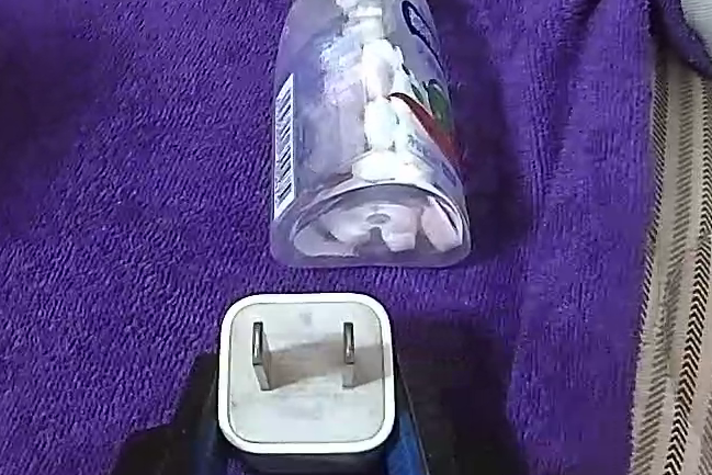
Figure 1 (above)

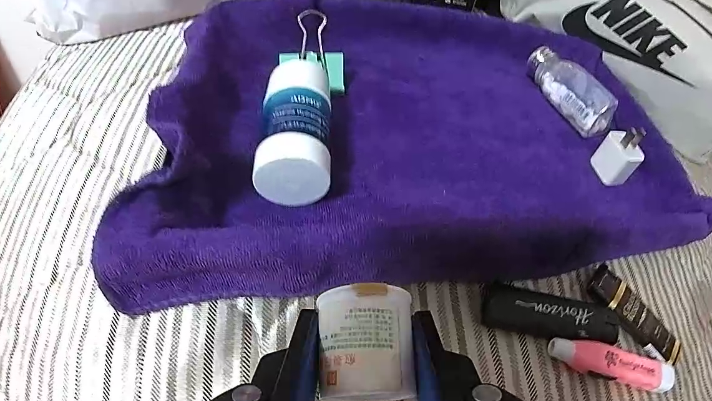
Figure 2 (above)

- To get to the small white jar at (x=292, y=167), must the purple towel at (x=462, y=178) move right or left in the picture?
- left
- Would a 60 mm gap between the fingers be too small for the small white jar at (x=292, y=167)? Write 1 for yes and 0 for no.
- 0
